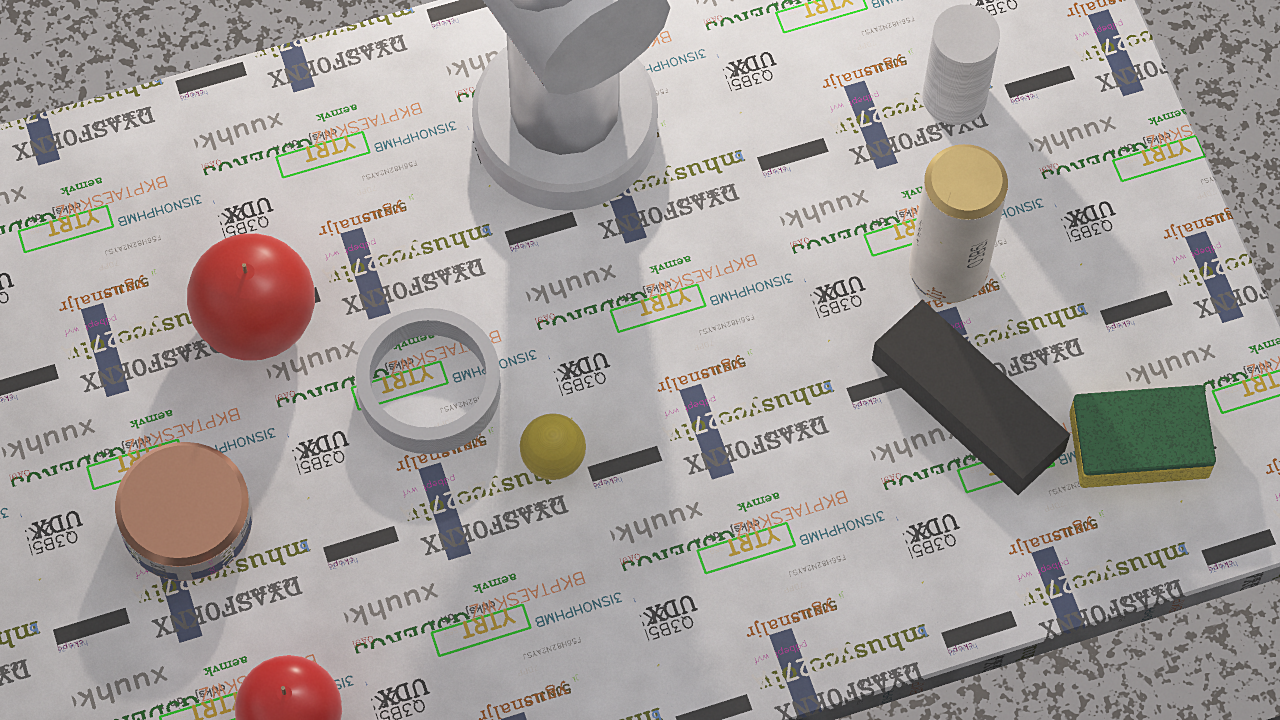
Who is nearer to the camera, the can near column 183, row 511 or point column 1137, row 700?
The can near column 183, row 511

At what distance from the camera does the block near column 970, row 397 appear?
About 7.5 ft

Give me the range from the camera to the cylinder near column 960, row 64.
About 7.6 ft

Depth of the sponge near column 1142, row 436 from the viewer?
About 7.5 ft

